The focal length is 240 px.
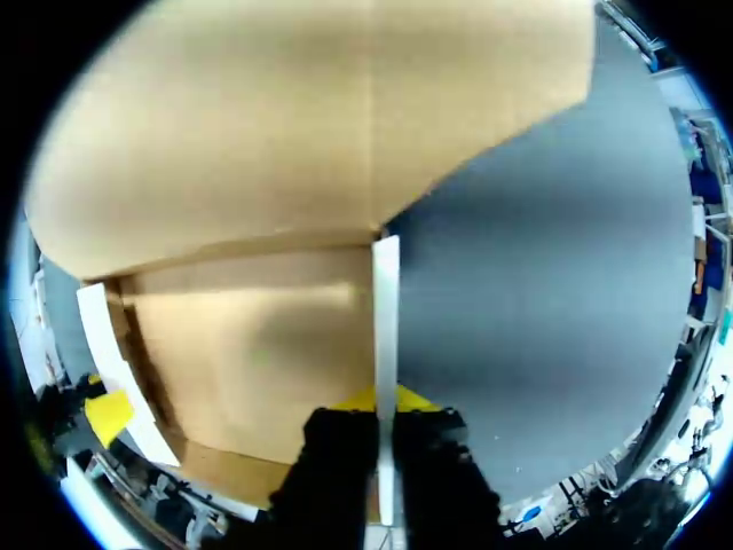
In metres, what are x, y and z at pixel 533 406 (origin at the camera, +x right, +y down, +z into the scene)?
(0.098, 0.073, 0.122)

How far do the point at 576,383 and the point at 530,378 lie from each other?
0.175ft

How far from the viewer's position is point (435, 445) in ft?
0.208

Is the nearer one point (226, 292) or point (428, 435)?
point (428, 435)

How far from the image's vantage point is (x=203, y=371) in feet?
0.347

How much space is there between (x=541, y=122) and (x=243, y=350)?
197mm

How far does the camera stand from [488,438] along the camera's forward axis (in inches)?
4.96

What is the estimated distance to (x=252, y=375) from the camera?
106mm

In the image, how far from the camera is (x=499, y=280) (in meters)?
0.102

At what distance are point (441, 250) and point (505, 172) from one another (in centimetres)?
5.0

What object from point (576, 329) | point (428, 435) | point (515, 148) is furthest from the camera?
point (576, 329)

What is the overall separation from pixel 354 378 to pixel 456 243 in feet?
0.249

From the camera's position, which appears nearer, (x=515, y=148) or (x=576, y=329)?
(x=515, y=148)

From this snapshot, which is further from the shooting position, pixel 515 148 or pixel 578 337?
pixel 578 337

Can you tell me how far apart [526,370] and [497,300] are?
0.050 meters

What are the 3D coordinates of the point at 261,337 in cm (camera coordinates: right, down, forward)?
(-5.7, 2.0, 10.2)

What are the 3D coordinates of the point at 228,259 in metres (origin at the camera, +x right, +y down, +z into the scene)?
(-0.073, -0.016, 0.096)

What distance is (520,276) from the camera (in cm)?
10.2

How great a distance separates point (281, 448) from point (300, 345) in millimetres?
80

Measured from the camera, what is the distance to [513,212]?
0.095 m

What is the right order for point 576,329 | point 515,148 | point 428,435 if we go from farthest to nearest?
point 576,329, point 515,148, point 428,435

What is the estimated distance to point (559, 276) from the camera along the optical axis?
0.336 feet

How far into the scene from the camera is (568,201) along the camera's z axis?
93 mm
